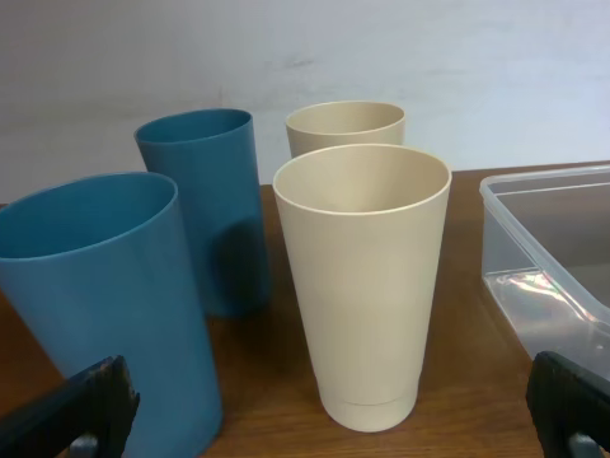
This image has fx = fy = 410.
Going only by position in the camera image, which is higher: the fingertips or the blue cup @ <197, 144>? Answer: the blue cup @ <197, 144>
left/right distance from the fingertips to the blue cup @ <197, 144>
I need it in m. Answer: left by 0.09 meters
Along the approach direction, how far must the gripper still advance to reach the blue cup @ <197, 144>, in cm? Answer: 21 centimeters
